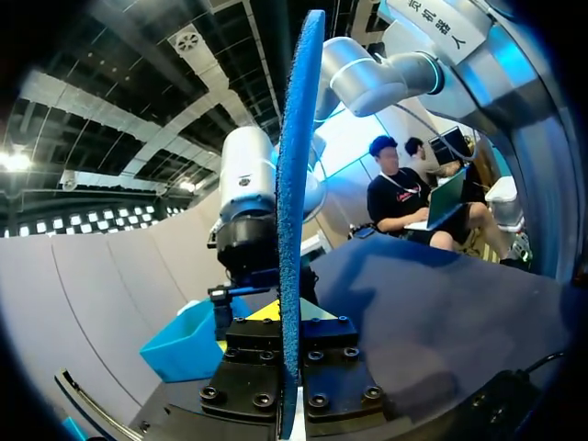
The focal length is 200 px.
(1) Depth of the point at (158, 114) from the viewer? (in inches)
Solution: 136.3 in
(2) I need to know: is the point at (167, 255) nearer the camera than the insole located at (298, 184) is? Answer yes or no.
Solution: no
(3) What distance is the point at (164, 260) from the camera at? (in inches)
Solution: 81.8 in
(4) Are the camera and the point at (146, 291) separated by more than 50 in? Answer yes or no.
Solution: yes
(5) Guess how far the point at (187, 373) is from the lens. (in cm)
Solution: 37.2 cm
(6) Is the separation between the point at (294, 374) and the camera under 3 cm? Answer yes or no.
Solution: no
